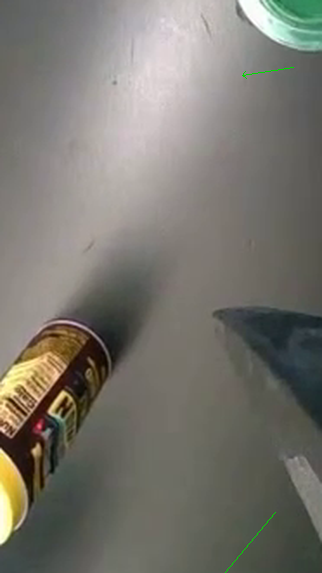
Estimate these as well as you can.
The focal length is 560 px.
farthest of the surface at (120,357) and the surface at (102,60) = surface at (120,357)
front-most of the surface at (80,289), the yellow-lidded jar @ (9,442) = yellow-lidded jar @ (9,442)
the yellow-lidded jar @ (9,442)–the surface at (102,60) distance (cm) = 18
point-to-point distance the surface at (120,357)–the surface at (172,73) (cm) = 17
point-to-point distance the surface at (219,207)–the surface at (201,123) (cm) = 4
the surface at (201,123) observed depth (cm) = 26
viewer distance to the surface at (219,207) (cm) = 28
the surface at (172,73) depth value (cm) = 25
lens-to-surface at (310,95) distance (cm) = 24
